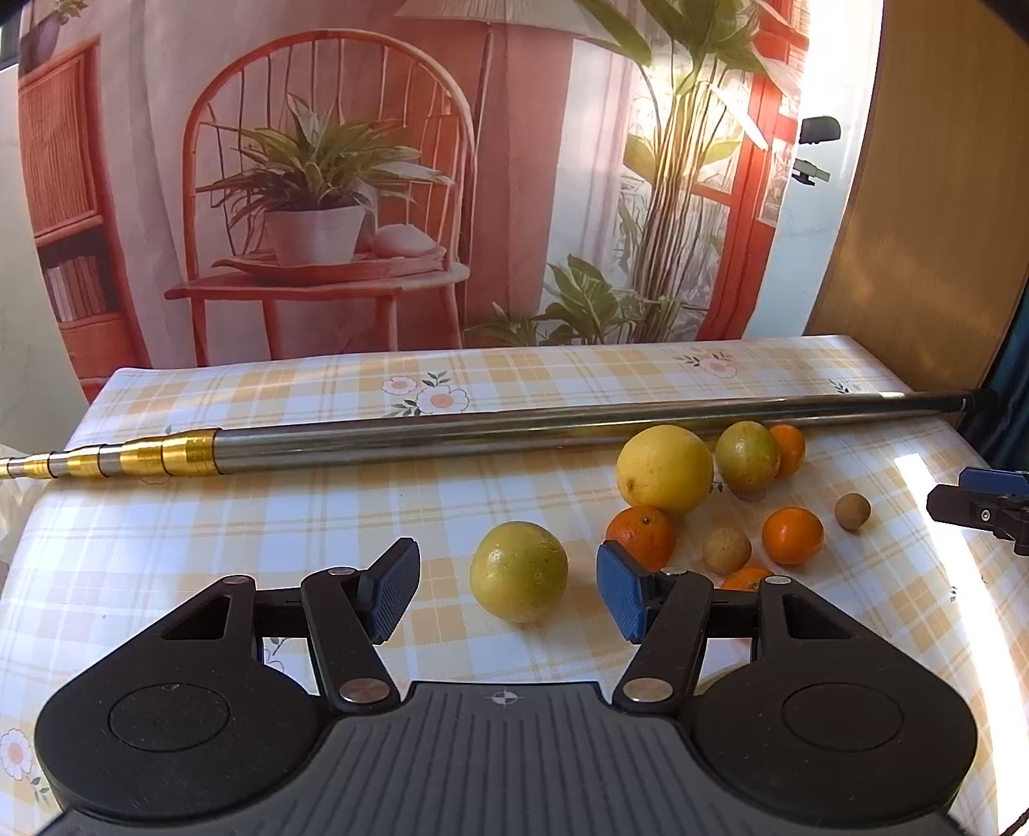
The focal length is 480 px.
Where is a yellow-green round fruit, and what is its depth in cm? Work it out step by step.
Pixel: (519, 564)
Edge pixels: (497, 616), (541, 527)
Span in the image = √((541 - 497)² + (616 - 527)²) = 99 px
Real span ≈ 4.5 cm
Depth = focal length · real span / span in the image = 480 · 4.5 / 99 = 21.8 cm
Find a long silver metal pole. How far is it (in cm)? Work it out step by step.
Pixel: (426, 436)
Edge pixels: (496, 412), (498, 453)
Span in the image = √((498 - 496)² + (453 - 412)²) = 41 px
Real span ≈ 2.5 cm
Depth = focal length · real span / span in the image = 480 · 2.5 / 41 = 29.3 cm
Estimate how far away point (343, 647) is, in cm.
7.0
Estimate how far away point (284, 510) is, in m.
0.259
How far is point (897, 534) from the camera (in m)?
0.272
